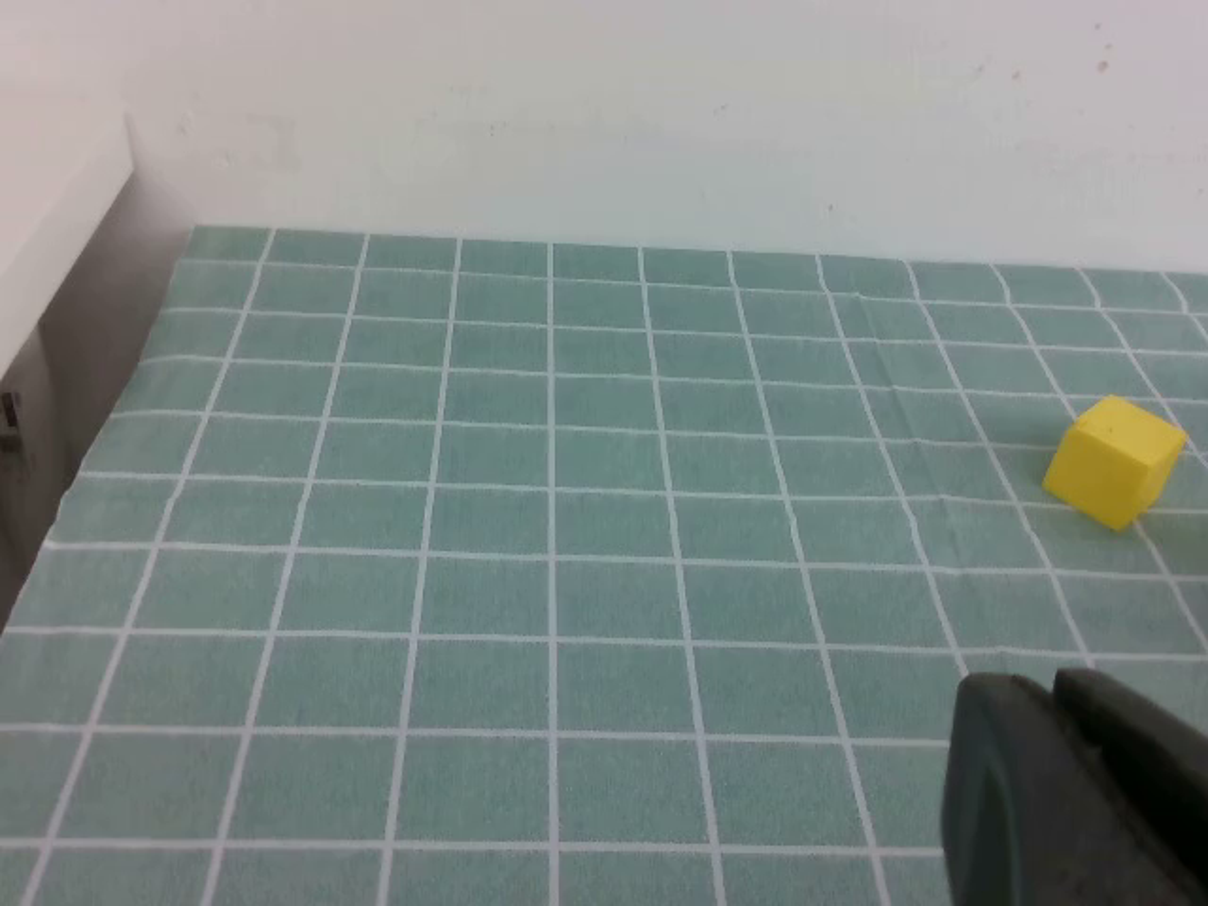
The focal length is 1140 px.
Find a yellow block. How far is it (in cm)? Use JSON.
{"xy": [1118, 453], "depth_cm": 45.8}
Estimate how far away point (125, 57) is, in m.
0.55
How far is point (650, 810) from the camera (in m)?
0.35
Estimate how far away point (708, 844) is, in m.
0.34
